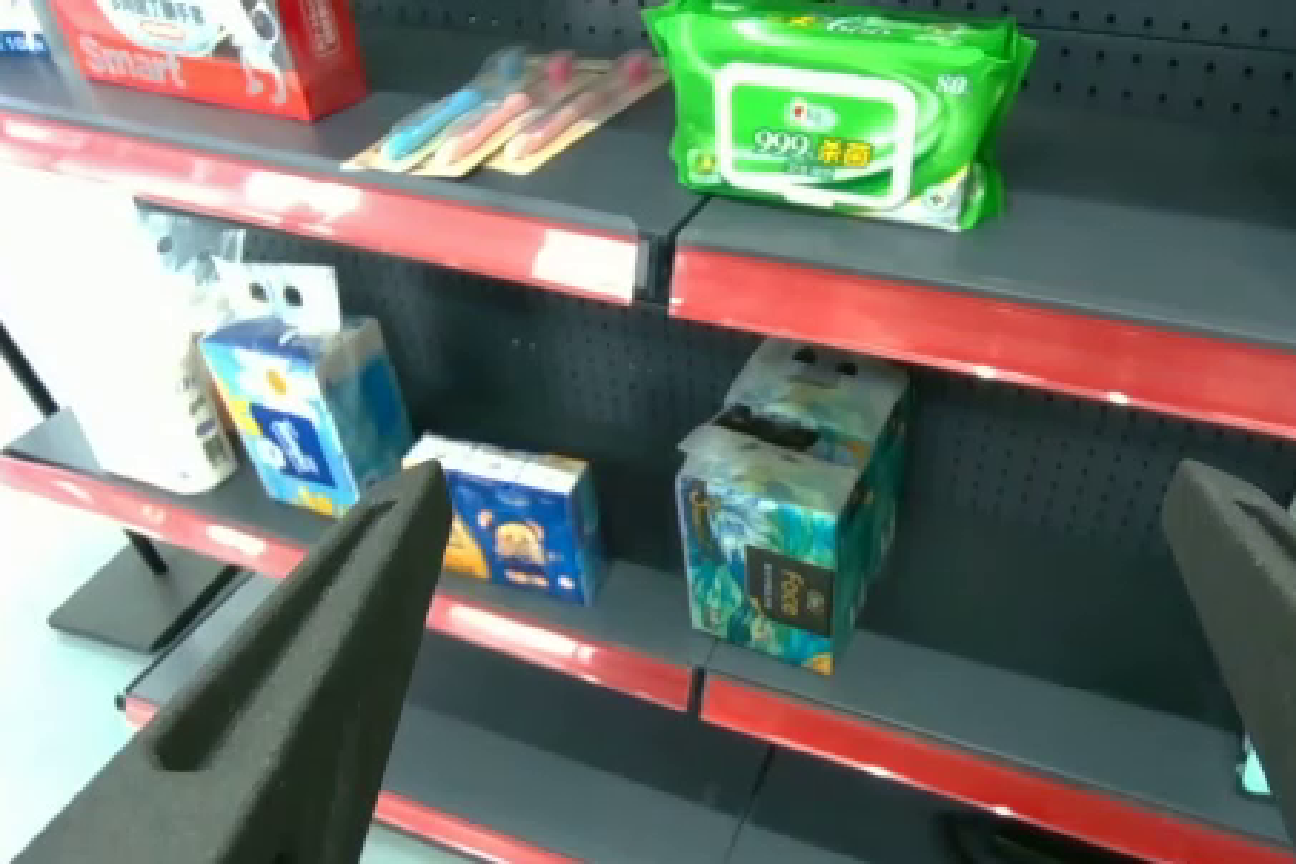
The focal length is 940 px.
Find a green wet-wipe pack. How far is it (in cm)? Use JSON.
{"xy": [842, 101], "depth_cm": 50.4}
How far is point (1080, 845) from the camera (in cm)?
103.2
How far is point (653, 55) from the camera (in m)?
0.762
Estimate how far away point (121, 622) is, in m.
1.311
